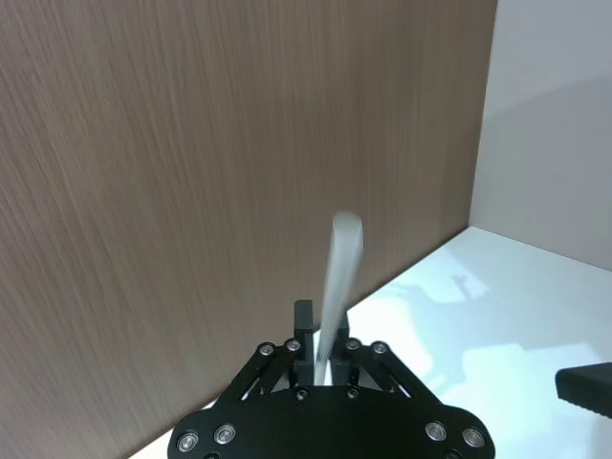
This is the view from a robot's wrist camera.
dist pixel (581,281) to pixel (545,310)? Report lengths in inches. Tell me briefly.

approx 3.9 inches

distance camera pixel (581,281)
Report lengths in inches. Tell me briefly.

I'd estimate 21.0 inches.

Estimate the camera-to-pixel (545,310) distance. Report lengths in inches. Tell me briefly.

About 19.1 inches.

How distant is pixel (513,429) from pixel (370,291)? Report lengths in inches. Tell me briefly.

I'd say 9.5 inches.

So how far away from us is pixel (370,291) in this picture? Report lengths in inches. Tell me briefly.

About 21.3 inches.

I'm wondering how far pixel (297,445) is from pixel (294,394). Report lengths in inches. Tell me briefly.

They're about 0.7 inches apart.

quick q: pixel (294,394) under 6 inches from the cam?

Yes

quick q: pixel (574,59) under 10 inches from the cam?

No

